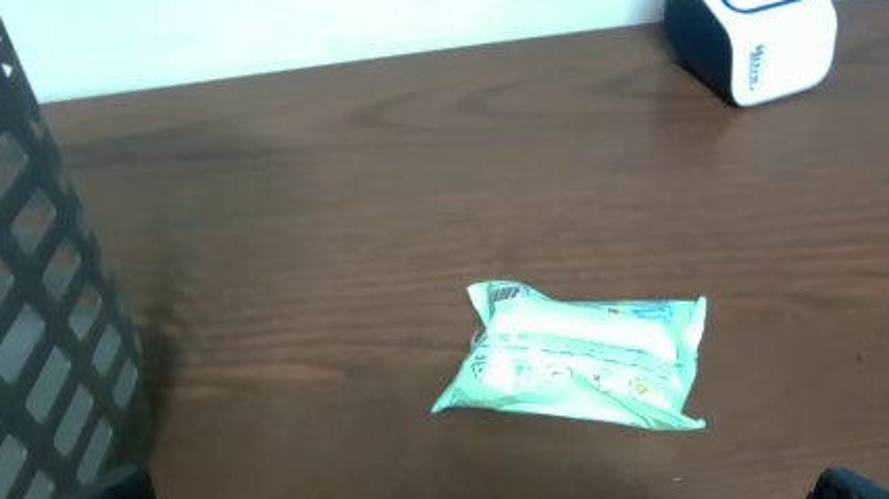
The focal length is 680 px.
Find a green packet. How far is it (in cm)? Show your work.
Location: (583, 360)
Edge pixels: (474, 347), (696, 364)
Span in the image = sqrt((696 - 474)**2 + (364 - 347)**2) = 223 px
True span ~ 10.8 cm
Distance = focal length * true span / span in the image = 680 * 10.8 / 223 = 32.9 cm
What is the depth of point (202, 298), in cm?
39.6
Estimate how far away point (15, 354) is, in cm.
22.2
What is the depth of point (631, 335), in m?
0.329
